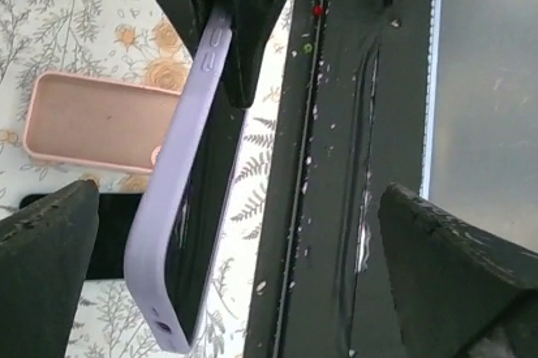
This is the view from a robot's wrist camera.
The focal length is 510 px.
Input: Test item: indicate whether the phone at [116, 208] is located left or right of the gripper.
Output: left
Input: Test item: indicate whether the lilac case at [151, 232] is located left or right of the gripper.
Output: left
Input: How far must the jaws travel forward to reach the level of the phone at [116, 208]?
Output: ~14.1 centimetres
